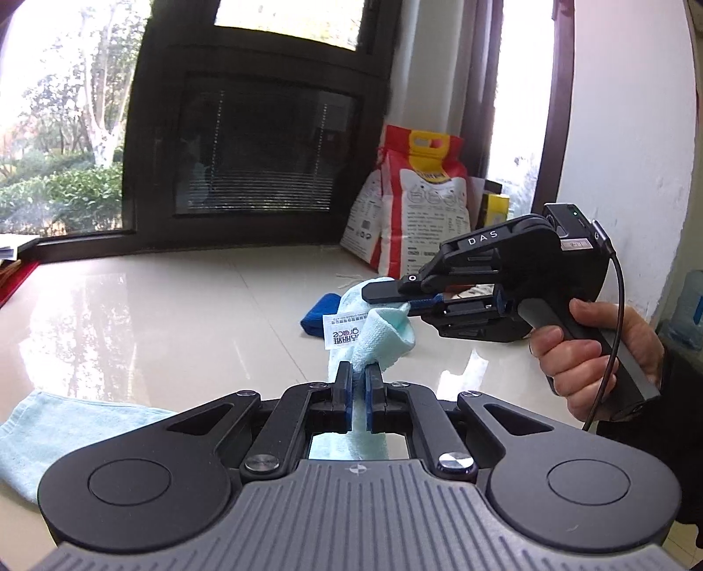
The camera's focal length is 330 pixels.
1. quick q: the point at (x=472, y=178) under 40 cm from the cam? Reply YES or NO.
NO
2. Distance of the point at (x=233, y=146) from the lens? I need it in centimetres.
80.9 cm
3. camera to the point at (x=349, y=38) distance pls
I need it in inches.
32.5 in
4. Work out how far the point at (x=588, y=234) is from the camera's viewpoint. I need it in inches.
8.4 in
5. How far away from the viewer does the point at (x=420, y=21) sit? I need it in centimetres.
78.2 cm
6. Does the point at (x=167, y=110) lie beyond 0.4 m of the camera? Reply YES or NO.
YES
